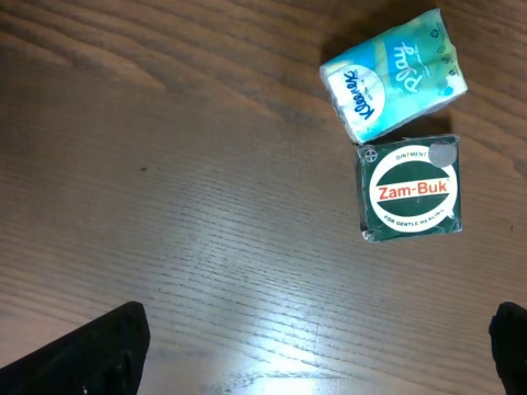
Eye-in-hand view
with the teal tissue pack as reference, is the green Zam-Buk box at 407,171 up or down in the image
down

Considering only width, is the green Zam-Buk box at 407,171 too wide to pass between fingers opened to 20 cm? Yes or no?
No.

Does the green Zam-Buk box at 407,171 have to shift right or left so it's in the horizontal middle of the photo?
left

